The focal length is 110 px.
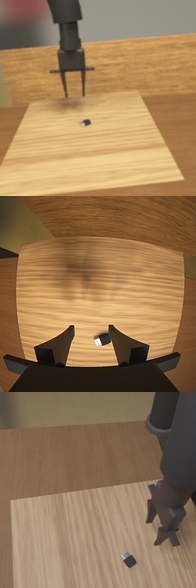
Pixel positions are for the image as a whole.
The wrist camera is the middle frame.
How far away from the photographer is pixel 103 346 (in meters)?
0.20

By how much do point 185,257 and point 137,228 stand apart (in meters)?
0.64

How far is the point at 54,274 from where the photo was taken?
0.634 feet

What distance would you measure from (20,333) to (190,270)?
157.8 centimetres

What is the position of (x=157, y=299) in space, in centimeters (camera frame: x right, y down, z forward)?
(12.4, 1.1, 20.0)

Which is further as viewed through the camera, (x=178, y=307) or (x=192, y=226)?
(x=192, y=226)

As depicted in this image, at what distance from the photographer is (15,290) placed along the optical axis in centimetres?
19.4

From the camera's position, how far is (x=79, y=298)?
0.20 m

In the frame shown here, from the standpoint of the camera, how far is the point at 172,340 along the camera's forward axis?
0.683ft

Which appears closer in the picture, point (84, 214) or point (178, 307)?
point (178, 307)

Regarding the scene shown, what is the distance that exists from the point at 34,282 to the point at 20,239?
119.1cm

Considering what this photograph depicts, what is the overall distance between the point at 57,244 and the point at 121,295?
0.16 meters

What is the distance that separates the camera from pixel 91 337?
202 mm

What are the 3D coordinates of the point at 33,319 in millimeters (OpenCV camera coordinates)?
(-138, 54, 198)

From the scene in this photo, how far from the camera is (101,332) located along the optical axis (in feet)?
0.66

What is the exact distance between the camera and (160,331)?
0.20 m

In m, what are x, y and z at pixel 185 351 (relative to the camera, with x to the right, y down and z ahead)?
(0.265, 0.168, 0.213)

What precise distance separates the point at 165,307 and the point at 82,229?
2.379 feet

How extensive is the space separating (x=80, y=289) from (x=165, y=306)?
0.595 feet

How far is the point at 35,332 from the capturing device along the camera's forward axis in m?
0.20
